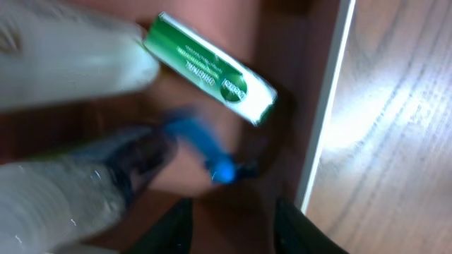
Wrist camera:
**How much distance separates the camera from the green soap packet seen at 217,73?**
approximately 14.7 cm

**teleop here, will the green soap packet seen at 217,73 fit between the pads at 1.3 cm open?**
no

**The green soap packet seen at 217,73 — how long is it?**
approximately 9.3 cm

